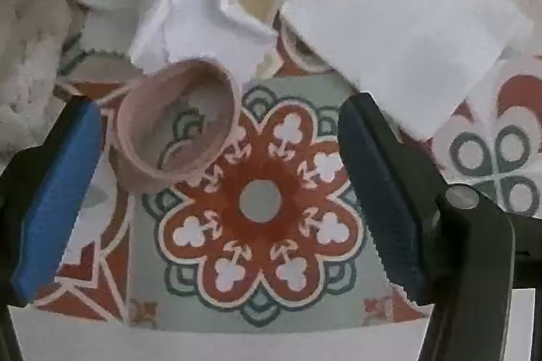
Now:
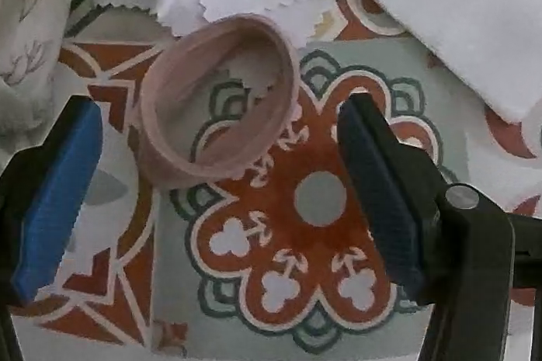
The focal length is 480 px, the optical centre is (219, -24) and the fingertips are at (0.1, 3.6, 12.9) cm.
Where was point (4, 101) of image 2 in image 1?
[9, 125]
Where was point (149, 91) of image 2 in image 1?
[125, 118]
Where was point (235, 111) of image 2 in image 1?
[192, 133]
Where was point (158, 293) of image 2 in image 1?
[133, 277]
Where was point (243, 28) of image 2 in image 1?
[198, 68]
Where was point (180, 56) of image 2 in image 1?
[149, 90]
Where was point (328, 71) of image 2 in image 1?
[266, 101]
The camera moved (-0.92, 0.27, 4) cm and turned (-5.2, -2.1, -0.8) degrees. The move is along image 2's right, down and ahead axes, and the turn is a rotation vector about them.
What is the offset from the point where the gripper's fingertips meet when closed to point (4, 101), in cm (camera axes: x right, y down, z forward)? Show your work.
In image 1: (9, 125)
Lens distortion: too large to triangulate
Depth by eye ≈ 12.2 cm
Right of the camera ≈ -6.0 cm
Down from the camera ≈ 3.5 cm
From the fingertips = (right, down, depth) - fingertips = (-6.0, 3.5, 12.2) - (0.1, 3.6, 12.9) = (-6.1, -0.1, -0.7) cm
Between the fingers? no
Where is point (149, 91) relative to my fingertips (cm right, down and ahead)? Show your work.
In image 1: (125, 118)
Lens distortion: too large to triangulate
Depth by eye ≈ 12.6 cm
Right of the camera = (x - centre x) * depth / focal length = (149 - 219) * 12.6 / 480 = -1.8 cm
Down from the camera = (y - centre y) * depth / focal length = (91 - (-24)) * 12.6 / 480 = 3.0 cm
From the fingertips = (right, down, depth) - fingertips = (-1.8, 3.0, 12.6) - (0.1, 3.6, 12.9) = (-1.9, -0.6, -0.3) cm
Between the fingers? yes
